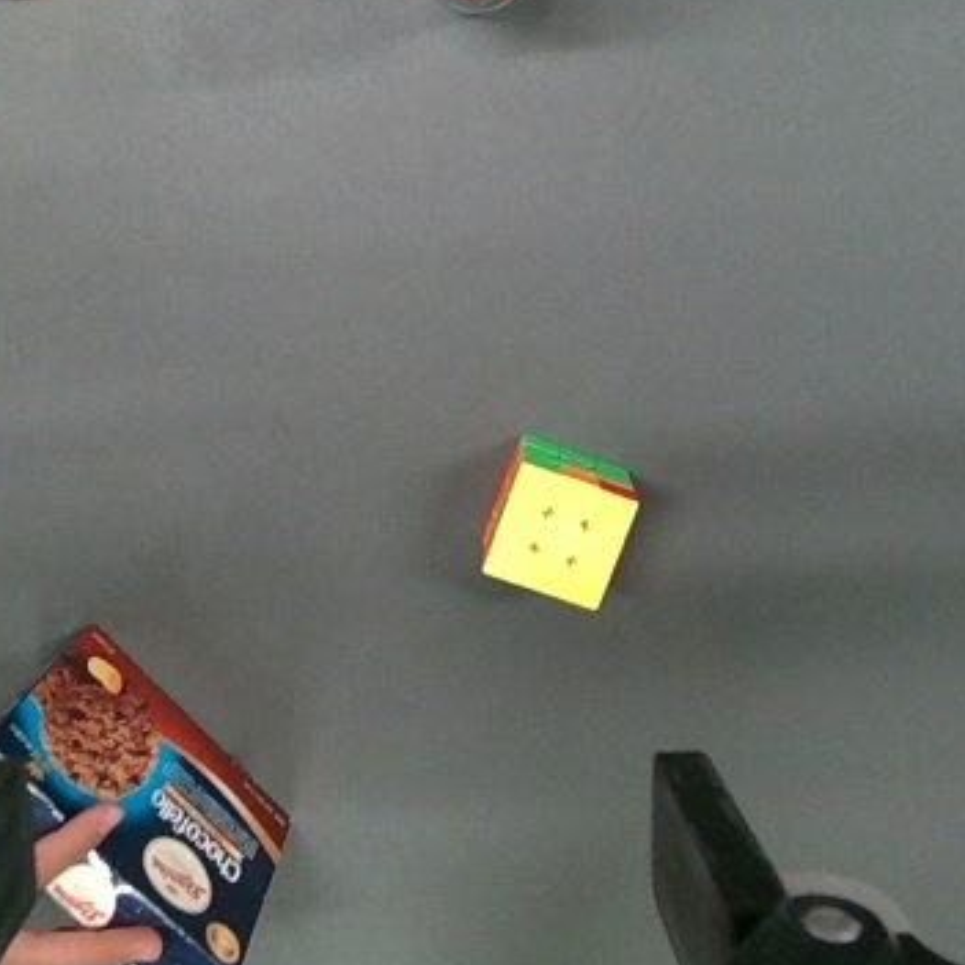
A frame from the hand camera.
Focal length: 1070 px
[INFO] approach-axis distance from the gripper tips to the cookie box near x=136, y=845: 31.5 centimetres
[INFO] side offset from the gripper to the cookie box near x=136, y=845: left by 11.8 centimetres
